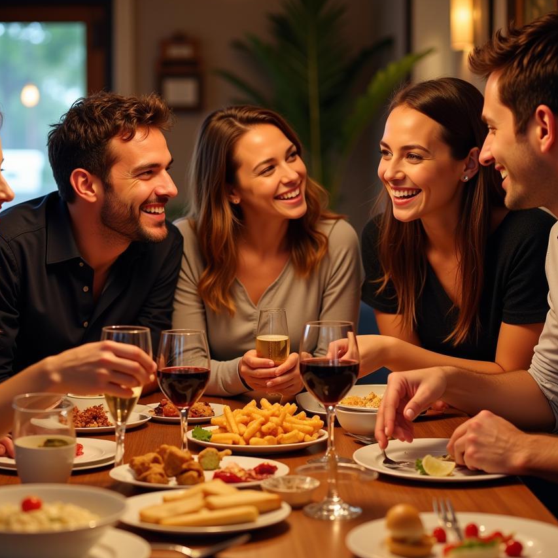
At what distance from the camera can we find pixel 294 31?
6979 mm

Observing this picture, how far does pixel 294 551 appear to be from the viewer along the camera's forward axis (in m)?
1.18

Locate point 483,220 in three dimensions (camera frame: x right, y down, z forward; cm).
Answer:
(56, -16, 250)

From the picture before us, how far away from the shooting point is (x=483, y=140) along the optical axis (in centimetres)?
256

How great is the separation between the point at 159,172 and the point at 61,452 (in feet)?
4.49

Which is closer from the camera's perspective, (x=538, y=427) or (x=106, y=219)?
(x=538, y=427)

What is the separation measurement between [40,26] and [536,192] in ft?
21.3

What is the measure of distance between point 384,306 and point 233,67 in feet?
17.1

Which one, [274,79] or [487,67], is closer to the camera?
[487,67]

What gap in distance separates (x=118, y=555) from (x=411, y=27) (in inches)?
224

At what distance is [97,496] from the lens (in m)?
1.15

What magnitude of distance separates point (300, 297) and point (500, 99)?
105cm

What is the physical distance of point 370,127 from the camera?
293 inches

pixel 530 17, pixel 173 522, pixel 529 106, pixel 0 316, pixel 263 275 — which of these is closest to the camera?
pixel 173 522

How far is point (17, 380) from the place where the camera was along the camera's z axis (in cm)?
149

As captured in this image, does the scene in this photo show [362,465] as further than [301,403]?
No

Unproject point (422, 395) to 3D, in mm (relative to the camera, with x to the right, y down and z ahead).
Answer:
(258, 209, 1643)

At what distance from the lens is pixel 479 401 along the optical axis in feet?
6.18

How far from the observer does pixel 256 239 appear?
115 inches

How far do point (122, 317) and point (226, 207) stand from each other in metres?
0.53

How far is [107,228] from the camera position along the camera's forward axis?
2564 mm

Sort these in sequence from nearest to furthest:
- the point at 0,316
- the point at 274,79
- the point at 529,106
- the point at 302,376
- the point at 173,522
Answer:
the point at 173,522 → the point at 302,376 → the point at 529,106 → the point at 0,316 → the point at 274,79

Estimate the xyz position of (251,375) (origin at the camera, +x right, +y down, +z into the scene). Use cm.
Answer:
(-6, 22, 205)
